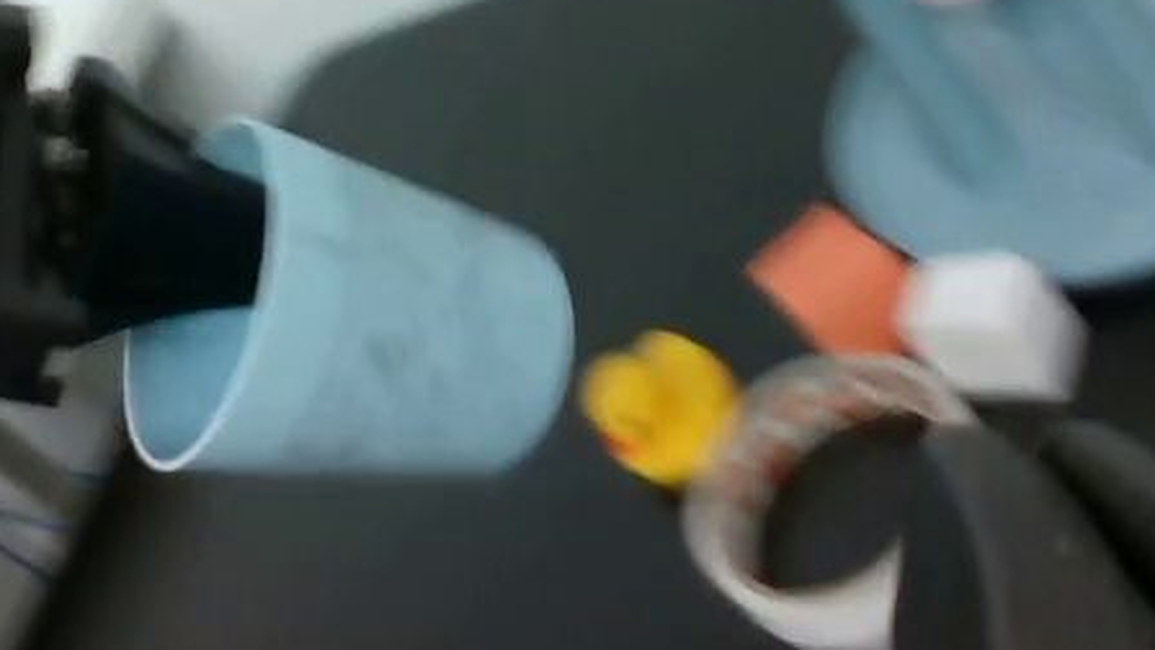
Edge to edge, the orange block spans 43 millimetres.
The physical width of the white cube comes out to 44 millimetres.
Looking through the camera, the tape roll is about 420 millimetres away.
